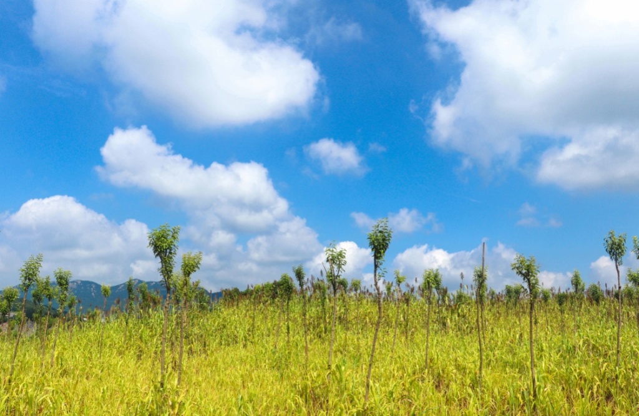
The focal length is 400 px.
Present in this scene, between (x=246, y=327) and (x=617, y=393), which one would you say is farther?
(x=246, y=327)

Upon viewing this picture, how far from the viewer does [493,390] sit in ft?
37.0

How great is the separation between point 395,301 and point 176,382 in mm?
17160

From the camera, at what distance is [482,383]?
11.6 meters

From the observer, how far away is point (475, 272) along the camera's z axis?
17.9 m

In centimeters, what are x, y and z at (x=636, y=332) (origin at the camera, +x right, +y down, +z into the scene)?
(1309, 516, 1658)

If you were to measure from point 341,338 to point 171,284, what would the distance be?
8730 millimetres

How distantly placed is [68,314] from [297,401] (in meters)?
18.4

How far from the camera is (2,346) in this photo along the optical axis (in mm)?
18797

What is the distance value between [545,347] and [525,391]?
16.6ft

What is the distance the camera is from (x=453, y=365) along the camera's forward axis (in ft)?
42.8

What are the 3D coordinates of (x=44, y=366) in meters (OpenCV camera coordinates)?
(-9.11, 5.25, 13.29)

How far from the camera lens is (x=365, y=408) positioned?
955 cm

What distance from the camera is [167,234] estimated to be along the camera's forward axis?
38.2 ft

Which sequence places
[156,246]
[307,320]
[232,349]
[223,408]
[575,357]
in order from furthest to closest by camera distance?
1. [307,320]
2. [232,349]
3. [575,357]
4. [156,246]
5. [223,408]

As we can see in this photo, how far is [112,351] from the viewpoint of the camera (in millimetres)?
16562

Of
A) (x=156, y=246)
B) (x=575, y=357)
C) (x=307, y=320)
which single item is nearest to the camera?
(x=156, y=246)

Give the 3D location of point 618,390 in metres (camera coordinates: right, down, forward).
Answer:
(8.31, 5.07, 11.16)

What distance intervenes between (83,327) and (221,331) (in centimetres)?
771

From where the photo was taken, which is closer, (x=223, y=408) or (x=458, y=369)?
(x=223, y=408)

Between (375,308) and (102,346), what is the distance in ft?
47.3

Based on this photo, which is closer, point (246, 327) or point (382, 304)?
point (246, 327)

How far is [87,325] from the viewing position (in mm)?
21438
